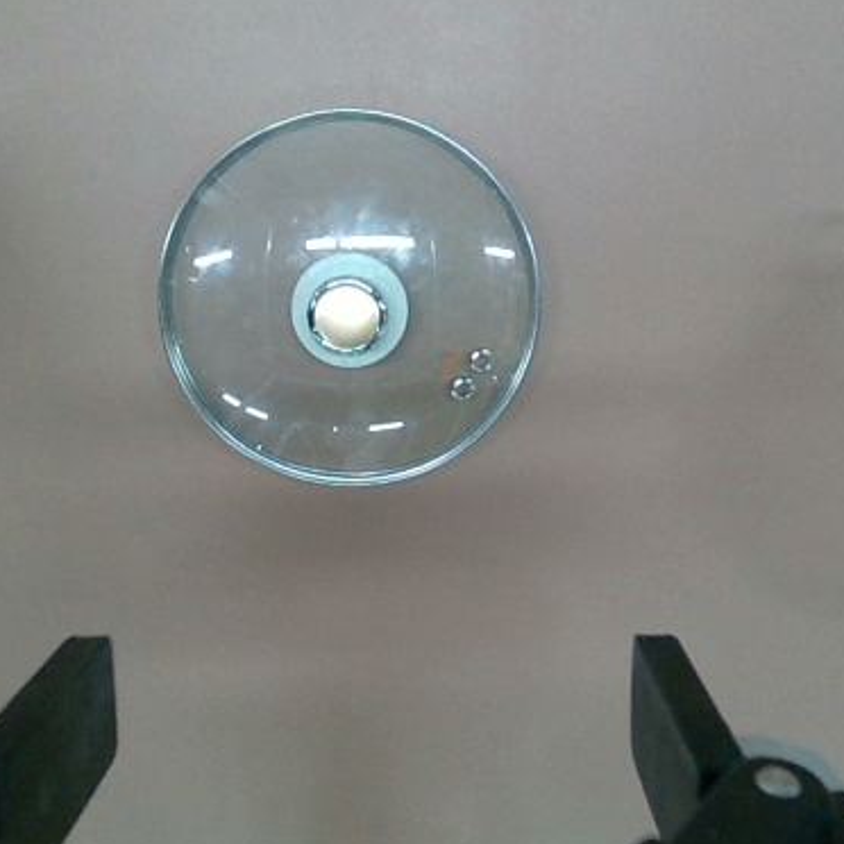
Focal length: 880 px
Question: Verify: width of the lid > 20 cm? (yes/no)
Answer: yes

